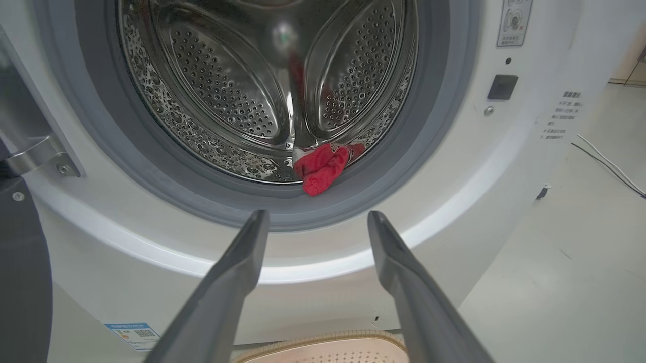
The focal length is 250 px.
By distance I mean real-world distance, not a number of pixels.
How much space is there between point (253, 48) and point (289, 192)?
288 mm

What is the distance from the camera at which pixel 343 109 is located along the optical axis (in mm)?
525

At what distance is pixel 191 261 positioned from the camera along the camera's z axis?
0.286m

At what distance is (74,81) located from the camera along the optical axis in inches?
6.87

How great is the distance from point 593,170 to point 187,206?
1.485m

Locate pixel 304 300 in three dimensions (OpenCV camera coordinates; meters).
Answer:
(-0.024, 0.174, 0.342)

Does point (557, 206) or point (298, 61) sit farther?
point (557, 206)

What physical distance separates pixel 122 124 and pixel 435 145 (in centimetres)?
27.5

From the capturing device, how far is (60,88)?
0.582 feet

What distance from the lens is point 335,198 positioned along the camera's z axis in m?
0.271

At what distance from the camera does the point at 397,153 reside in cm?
24.5

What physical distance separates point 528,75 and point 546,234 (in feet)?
2.384

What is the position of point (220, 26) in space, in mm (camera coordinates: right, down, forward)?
(-167, -243, 406)

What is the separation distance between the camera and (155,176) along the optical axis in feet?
0.754

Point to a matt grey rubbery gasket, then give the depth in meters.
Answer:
(151, 172), 0.227 meters

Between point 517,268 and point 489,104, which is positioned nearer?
point 489,104

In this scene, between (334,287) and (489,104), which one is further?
(334,287)

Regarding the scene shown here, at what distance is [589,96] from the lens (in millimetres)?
200
